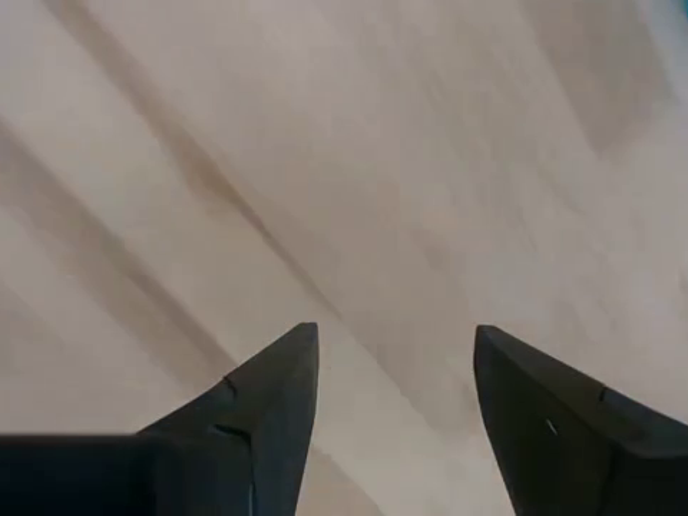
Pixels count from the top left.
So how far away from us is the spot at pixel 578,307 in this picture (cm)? 23.2 cm
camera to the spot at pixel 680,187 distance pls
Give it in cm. 22.6 cm
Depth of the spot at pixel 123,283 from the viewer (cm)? 18.7 cm
